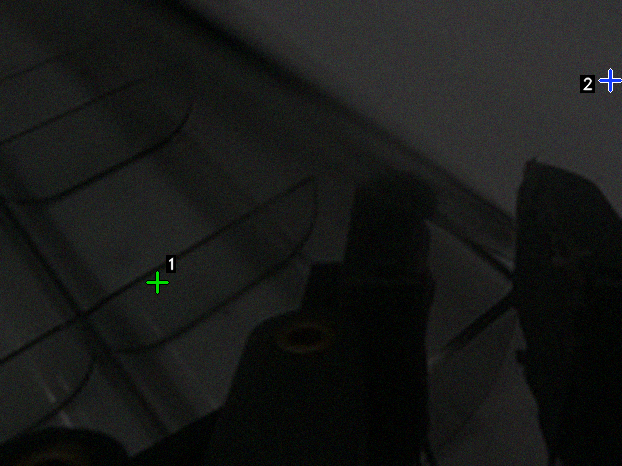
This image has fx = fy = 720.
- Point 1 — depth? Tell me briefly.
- It's about 186 mm away.
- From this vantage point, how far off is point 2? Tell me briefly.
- 229 mm or so.
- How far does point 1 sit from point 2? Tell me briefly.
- My estimate is 158 mm.
